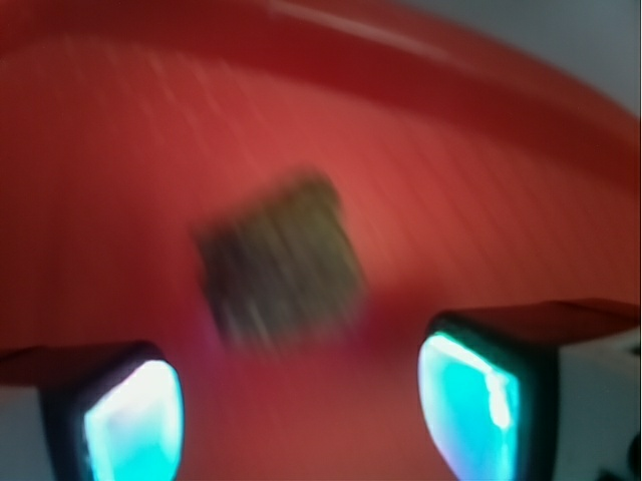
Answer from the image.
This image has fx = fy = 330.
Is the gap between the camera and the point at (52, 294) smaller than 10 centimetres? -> Yes
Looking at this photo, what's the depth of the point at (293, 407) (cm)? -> Approx. 8.5 centimetres
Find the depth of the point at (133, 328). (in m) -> Approx. 0.080 metres
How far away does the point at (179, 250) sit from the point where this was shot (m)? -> Approx. 0.082 metres
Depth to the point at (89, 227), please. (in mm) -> Approx. 79 millimetres
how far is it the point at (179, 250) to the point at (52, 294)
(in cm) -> Approx. 3.2 centimetres
